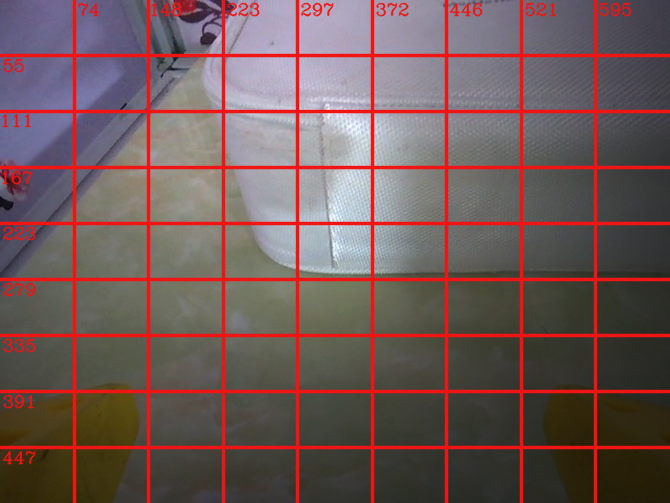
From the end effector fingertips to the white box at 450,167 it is 3.7 inches.
